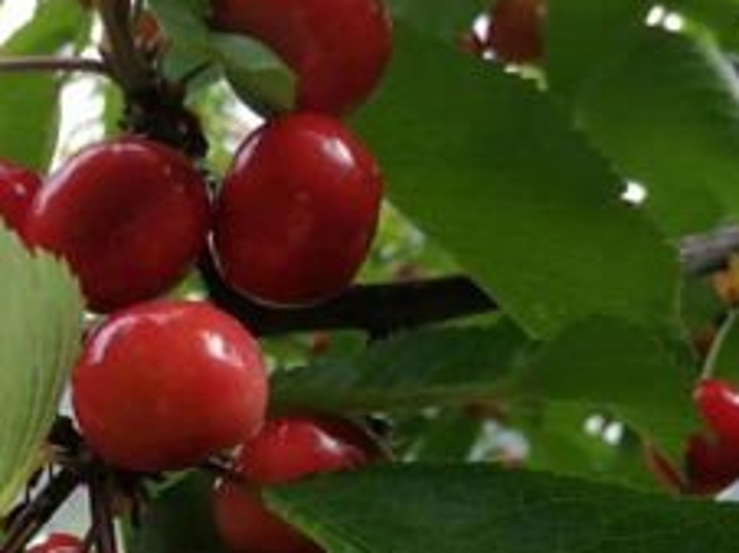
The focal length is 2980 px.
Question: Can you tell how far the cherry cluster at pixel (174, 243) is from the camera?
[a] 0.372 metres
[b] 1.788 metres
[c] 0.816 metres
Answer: [a] 0.372 metres

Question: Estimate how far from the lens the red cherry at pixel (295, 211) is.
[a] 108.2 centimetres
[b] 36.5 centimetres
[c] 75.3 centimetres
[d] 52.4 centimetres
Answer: [b] 36.5 centimetres

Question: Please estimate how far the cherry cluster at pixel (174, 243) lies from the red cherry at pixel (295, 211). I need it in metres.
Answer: 0.016 metres

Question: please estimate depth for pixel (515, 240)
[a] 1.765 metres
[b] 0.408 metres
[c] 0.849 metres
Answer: [b] 0.408 metres

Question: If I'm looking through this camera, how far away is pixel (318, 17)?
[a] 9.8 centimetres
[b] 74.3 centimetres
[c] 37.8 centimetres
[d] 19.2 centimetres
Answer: [c] 37.8 centimetres

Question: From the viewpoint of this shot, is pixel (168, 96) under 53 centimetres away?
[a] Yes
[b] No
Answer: [a] Yes

